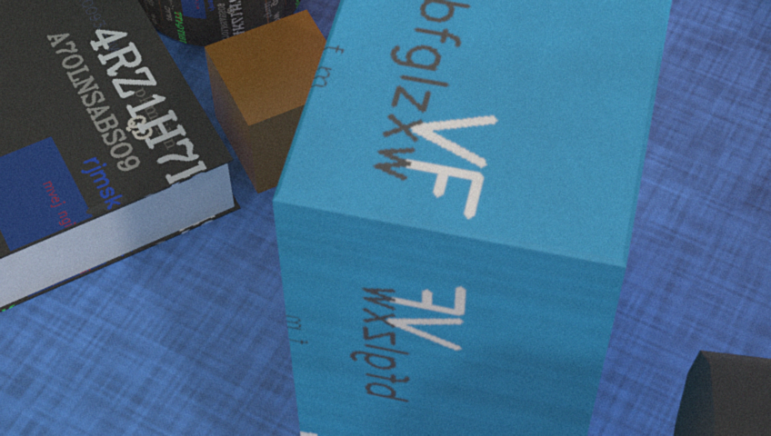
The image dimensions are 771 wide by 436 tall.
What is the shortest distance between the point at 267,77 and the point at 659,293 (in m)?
0.17

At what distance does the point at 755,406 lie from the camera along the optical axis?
0.878ft

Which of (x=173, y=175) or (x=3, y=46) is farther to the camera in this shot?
(x=3, y=46)

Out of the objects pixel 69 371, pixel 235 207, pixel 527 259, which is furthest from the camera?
pixel 235 207

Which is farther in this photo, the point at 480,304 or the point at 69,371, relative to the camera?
the point at 69,371

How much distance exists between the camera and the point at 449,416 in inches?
11.08

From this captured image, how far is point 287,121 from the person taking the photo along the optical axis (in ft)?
1.82

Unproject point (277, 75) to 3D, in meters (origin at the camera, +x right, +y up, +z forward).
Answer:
(-0.040, 0.053, 0.559)

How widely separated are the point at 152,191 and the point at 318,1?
0.14 meters

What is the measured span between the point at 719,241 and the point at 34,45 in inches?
10.84

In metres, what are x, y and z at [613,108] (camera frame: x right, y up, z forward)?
(0.037, 0.018, 0.244)

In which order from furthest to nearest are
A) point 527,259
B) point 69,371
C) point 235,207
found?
point 235,207 > point 69,371 > point 527,259

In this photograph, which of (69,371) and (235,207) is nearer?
(69,371)

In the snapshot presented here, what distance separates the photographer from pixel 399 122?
0.797 ft

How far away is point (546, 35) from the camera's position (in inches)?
9.98

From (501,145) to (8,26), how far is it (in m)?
0.39

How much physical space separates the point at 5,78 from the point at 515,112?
1.218ft

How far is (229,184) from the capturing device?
0.56 meters

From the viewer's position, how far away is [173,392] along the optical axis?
20.92 inches

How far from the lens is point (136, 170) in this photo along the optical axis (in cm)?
54.8

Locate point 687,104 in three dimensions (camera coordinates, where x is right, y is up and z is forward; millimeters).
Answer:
(122, 46, 604)

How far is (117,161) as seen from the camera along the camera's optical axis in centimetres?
55.0
